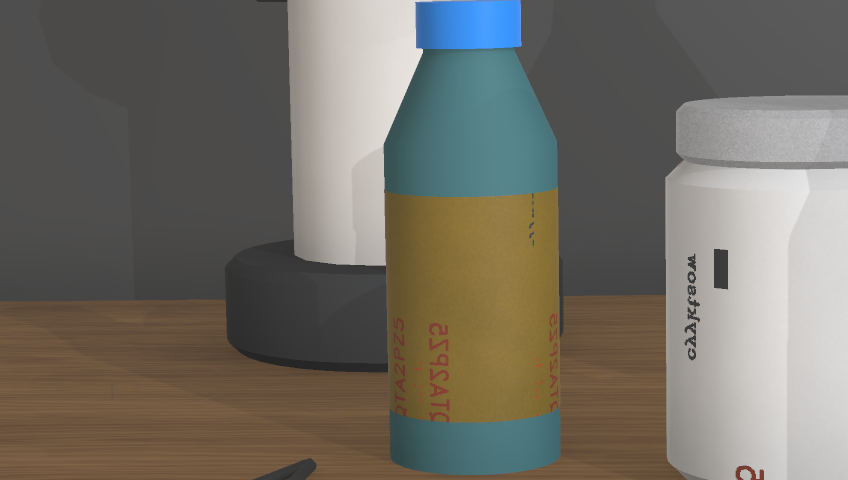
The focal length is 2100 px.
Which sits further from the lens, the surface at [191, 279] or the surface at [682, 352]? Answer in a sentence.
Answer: The surface at [191, 279] is the more distant one.
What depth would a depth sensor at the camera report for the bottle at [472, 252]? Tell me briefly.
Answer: Depth: 0.579 m.
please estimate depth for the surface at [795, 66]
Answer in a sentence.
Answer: Its depth is about 0.890 m.
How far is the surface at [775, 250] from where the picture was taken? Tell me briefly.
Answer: Around 0.533 m.
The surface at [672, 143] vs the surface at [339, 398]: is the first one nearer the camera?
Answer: no
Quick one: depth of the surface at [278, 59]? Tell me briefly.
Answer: Around 0.903 m.
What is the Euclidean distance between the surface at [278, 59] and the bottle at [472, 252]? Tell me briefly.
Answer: 0.342 m
